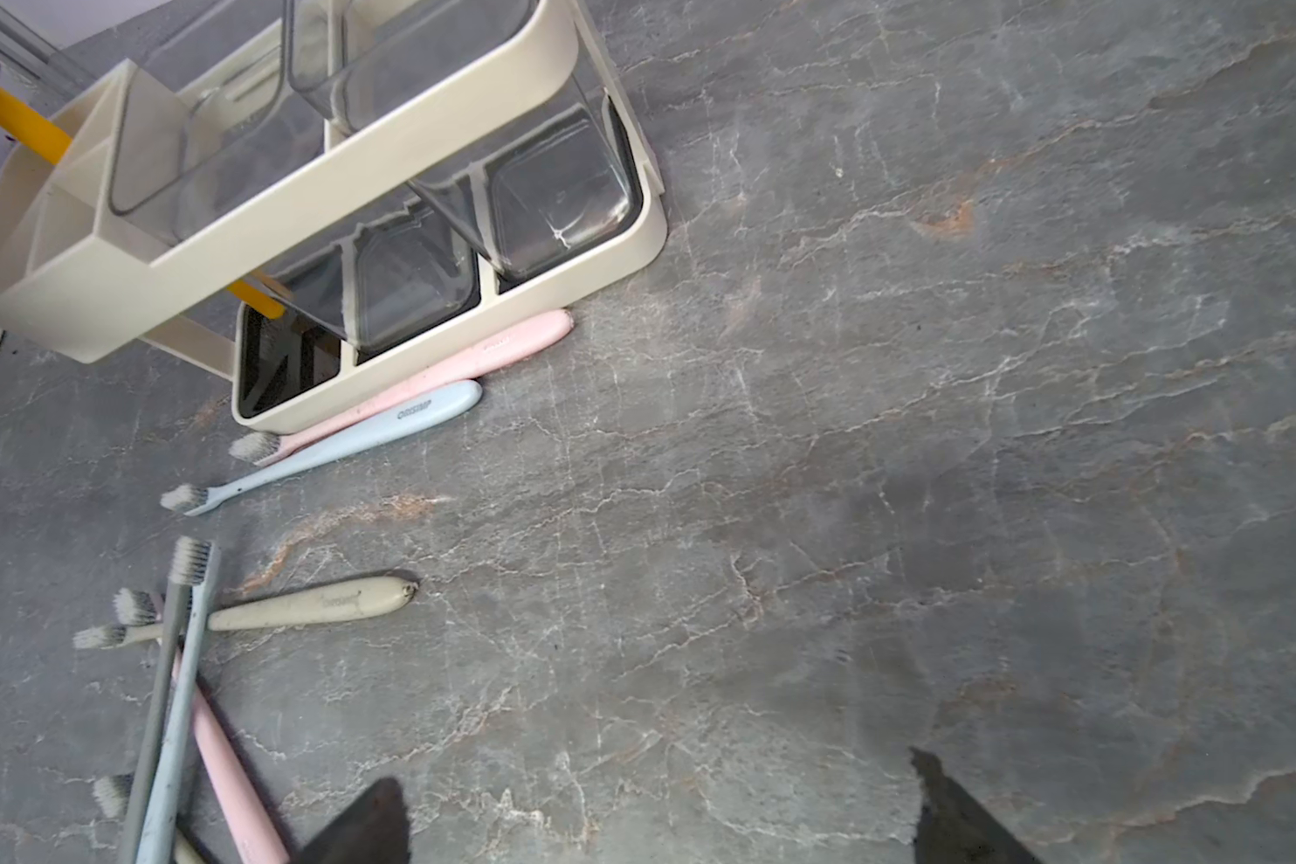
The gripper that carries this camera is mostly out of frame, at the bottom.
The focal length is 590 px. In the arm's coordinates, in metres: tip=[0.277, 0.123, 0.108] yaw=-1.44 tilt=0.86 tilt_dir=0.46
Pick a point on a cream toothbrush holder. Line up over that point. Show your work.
Cream toothbrush holder: pixel (323, 199)
Spot straight below the gripper: (772, 762)
Error right in the image ~ -0.119 m
Error up in the image ~ 0.160 m
Image right, in the arm's axes = (cos(yaw), sin(yaw)) = (cos(-1.44), sin(-1.44)) = (0.130, -0.991)
Image up, in the arm's axes = (-sin(yaw), cos(yaw)) = (0.991, 0.130)
Move = error right * image right + error up * image up = -0.119 * (0.130, -0.991) + 0.160 * (0.991, 0.130) = (0.143, 0.139) m
New position = tip + move = (0.277, 0.123) + (0.143, 0.139) = (0.420, 0.262) m
Distance to move = sqrt(0.143**2 + 0.139**2) = 0.199 m
Lined up before moving (within 0.02 m)? 0.199 >= 0.02, so no
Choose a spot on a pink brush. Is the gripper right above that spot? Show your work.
Pink brush: pixel (451, 362)
Spot straight below the gripper: (772, 762)
Error right in the image ~ -0.133 m
Error up in the image ~ 0.152 m
Image right, in the arm's axes = (cos(yaw), sin(yaw)) = (cos(-1.44), sin(-1.44)) = (0.130, -0.991)
Image up, in the arm's axes = (-sin(yaw), cos(yaw)) = (0.991, 0.130)
Move = error right * image right + error up * image up = -0.133 * (0.130, -0.991) + 0.152 * (0.991, 0.130) = (0.133, 0.152) m
New position = tip + move = (0.277, 0.123) + (0.133, 0.152) = (0.410, 0.275) m
Distance to move = sqrt(0.133**2 + 0.152**2) = 0.202 m
Lined up (within 0.02 m)? 0.202 >= 0.02, so no
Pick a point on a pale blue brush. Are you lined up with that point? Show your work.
Pale blue brush: pixel (361, 431)
Spot straight below the gripper: (772, 762)
Error right in the image ~ -0.181 m
Error up in the image ~ 0.127 m
Image right, in the arm's axes = (cos(yaw), sin(yaw)) = (cos(-1.44), sin(-1.44)) = (0.130, -0.991)
Image up, in the arm's axes = (-sin(yaw), cos(yaw)) = (0.991, 0.130)
Move = error right * image right + error up * image up = -0.181 * (0.130, -0.991) + 0.127 * (0.991, 0.130) = (0.102, 0.196) m
New position = tip + move = (0.277, 0.123) + (0.102, 0.196) = (0.379, 0.319) m
Distance to move = sqrt(0.102**2 + 0.196**2) = 0.221 m
Lined up (within 0.02 m)? 0.221 >= 0.02, so no
